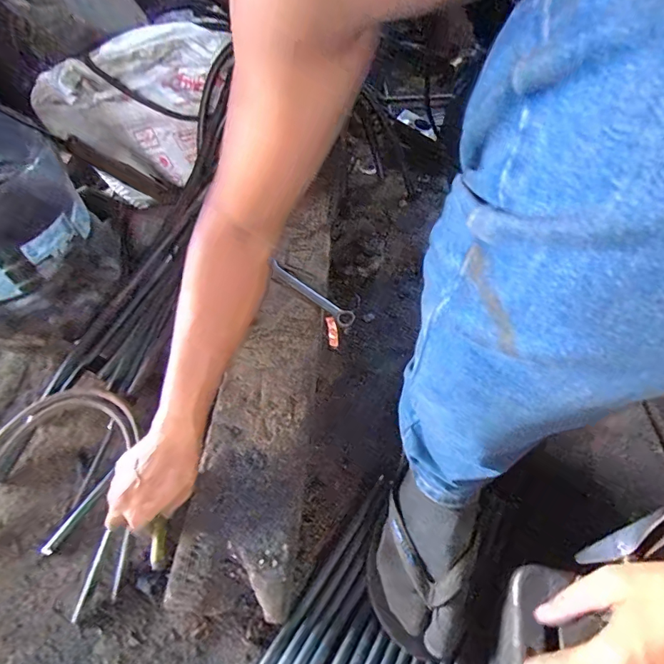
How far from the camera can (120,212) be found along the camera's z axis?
80.2 centimetres

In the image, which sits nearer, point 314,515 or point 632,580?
point 632,580

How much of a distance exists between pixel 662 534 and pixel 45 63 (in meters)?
1.123

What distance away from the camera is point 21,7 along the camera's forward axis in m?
0.787

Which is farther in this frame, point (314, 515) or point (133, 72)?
point (133, 72)

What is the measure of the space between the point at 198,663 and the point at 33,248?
0.511 m

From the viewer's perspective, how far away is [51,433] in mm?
592

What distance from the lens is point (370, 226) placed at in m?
0.767

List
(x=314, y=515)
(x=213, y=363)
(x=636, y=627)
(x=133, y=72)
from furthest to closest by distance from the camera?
(x=133, y=72) > (x=314, y=515) > (x=213, y=363) > (x=636, y=627)

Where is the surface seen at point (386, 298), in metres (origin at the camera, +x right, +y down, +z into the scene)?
(0.090, -0.056, 0.712)

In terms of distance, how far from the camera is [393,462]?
1.766 feet

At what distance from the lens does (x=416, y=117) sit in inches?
35.99

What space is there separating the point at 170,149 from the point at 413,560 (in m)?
0.785

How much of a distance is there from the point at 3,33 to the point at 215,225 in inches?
24.28

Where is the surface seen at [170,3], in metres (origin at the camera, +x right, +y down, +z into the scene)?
(-0.398, -0.807, 1.061)

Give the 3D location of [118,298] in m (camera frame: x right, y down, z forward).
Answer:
(-0.313, -0.050, 0.634)

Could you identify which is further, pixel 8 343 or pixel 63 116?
pixel 63 116

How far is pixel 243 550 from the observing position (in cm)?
44.8

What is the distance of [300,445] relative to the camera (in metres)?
0.512

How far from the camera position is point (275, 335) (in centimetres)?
60.1

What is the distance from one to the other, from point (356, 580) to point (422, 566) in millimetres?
81

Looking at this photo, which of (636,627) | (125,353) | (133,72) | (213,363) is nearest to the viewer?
(636,627)

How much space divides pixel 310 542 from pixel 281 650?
10.2 cm
